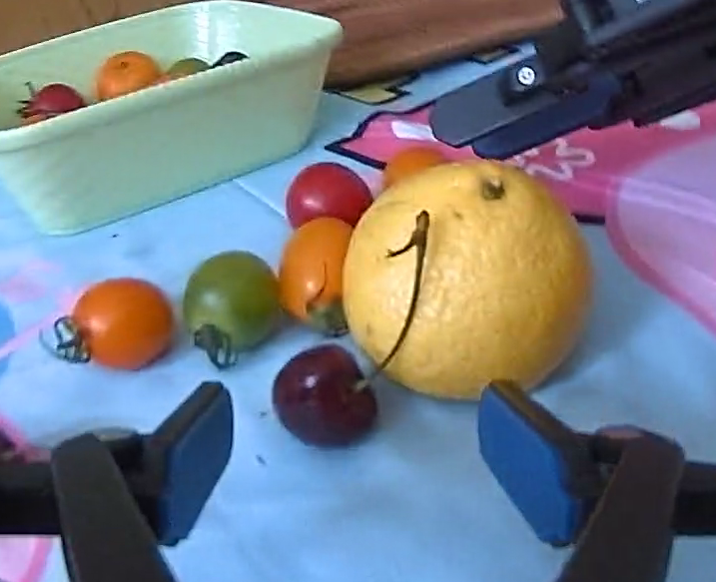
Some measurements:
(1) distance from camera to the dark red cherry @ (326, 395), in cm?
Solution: Approximately 18.1 centimeters.
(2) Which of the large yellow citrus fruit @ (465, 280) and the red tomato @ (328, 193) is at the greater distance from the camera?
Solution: The red tomato.
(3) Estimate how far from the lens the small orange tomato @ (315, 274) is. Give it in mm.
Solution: Approximately 216 millimeters.
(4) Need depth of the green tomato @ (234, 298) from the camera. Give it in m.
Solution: Approximately 0.213 meters.
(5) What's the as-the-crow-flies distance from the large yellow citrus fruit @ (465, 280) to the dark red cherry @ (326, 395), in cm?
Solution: Approximately 4.4 centimeters.
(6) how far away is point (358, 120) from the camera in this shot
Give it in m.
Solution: Approximately 0.359 meters.
